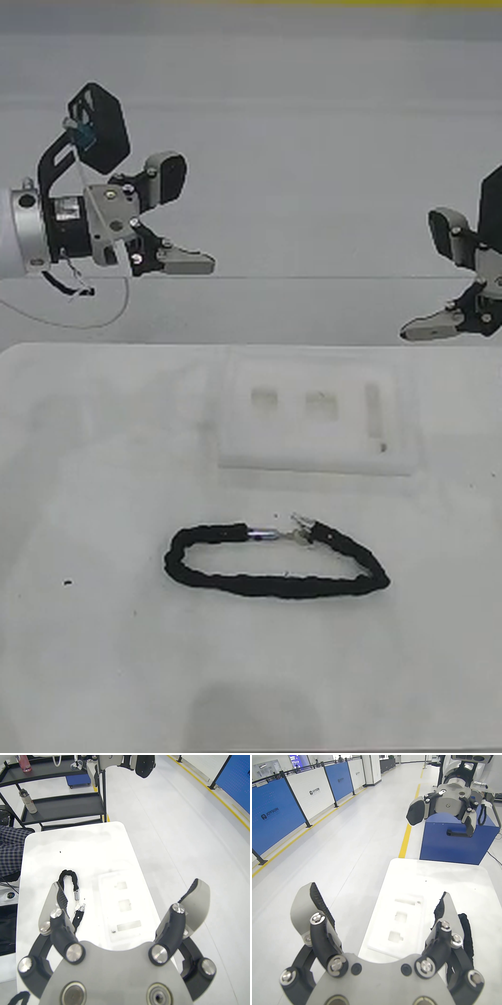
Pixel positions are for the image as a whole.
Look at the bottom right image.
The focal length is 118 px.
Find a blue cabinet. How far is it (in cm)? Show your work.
Location: (453, 846)
Endpoints: (423, 834), (492, 841)
Size in pixels = sqrt((492 - 423)^2 + (841 - 834)^2) = 69 px
Physical size: about 40.5 cm
Distance = focal length * physical size / size in pixels = 118 * 40.5 / 69 = 69.3 cm
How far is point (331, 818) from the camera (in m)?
3.07
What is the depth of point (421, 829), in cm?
223.7
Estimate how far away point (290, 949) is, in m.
1.06
